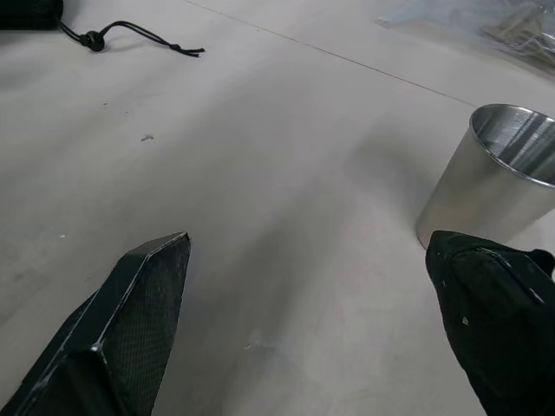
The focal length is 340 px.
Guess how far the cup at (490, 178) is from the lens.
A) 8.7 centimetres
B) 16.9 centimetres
B
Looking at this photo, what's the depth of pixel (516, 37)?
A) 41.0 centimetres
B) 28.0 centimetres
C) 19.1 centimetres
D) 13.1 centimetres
A
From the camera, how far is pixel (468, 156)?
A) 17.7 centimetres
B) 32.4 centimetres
A
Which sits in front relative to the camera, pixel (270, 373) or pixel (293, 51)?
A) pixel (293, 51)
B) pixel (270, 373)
B
